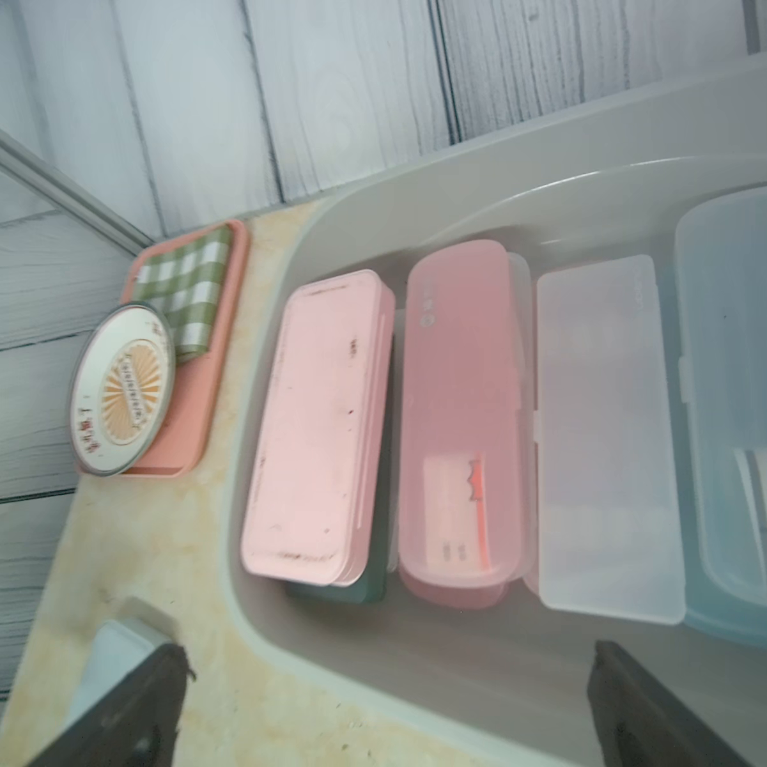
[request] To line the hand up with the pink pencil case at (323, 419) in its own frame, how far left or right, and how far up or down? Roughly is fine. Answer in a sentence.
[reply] You'd move 2 inches to the left and 2 inches down.
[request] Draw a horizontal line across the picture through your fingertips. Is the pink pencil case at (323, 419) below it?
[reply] No.
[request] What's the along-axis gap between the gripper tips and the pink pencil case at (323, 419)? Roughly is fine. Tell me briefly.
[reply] 7 inches forward.
